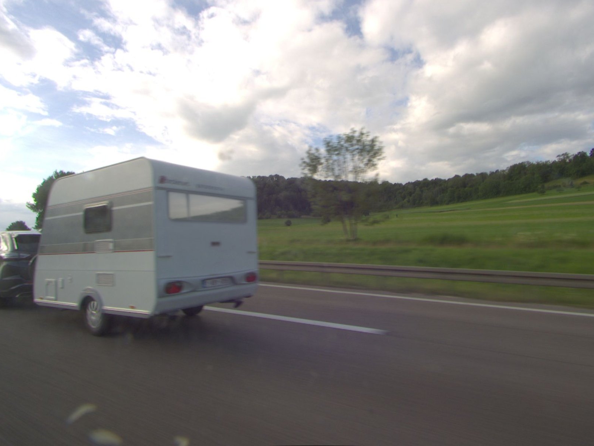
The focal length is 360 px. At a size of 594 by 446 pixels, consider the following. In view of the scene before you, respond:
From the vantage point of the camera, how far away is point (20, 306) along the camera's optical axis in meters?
7.27

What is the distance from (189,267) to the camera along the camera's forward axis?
443 cm

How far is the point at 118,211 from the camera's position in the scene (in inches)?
209

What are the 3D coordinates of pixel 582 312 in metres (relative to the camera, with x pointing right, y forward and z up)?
(6.07, 7.45, -1.83)

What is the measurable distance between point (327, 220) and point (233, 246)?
25.6m

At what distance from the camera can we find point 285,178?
565 cm

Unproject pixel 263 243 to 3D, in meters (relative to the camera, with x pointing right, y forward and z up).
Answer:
(-0.46, 5.03, -0.27)

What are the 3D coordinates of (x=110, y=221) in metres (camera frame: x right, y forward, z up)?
(-2.72, 5.46, 0.02)

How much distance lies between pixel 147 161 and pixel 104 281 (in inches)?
75.0

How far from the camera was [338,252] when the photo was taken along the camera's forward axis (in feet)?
63.9

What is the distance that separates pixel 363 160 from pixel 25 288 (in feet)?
93.3

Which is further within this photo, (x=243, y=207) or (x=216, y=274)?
(x=243, y=207)

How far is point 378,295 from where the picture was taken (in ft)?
32.4

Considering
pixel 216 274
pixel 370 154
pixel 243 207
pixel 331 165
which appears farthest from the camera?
pixel 331 165

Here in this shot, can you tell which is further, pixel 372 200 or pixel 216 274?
pixel 372 200

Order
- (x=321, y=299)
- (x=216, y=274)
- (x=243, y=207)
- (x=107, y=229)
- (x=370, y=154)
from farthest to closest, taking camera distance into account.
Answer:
1. (x=370, y=154)
2. (x=321, y=299)
3. (x=107, y=229)
4. (x=243, y=207)
5. (x=216, y=274)

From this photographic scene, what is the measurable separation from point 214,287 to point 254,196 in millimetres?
1293

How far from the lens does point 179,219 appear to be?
15.0ft

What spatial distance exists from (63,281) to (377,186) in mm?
25772

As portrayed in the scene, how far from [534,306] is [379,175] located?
78.0 ft

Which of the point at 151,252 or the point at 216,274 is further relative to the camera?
the point at 151,252

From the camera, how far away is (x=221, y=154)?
181 inches

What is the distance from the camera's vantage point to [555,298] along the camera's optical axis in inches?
345
